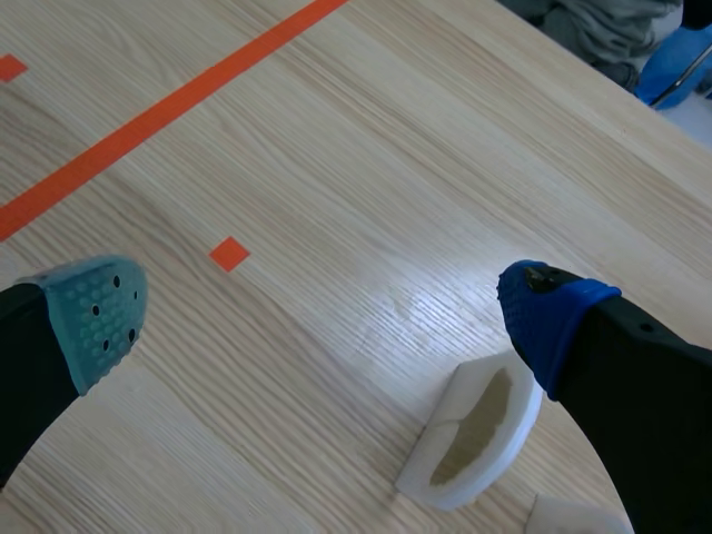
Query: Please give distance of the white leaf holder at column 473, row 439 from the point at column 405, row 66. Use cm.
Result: 32.1
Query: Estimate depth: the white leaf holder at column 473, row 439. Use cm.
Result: 21.4
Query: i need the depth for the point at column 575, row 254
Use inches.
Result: 13.7
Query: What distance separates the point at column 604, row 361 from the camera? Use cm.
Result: 8.1
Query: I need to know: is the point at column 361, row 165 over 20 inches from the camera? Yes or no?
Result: no
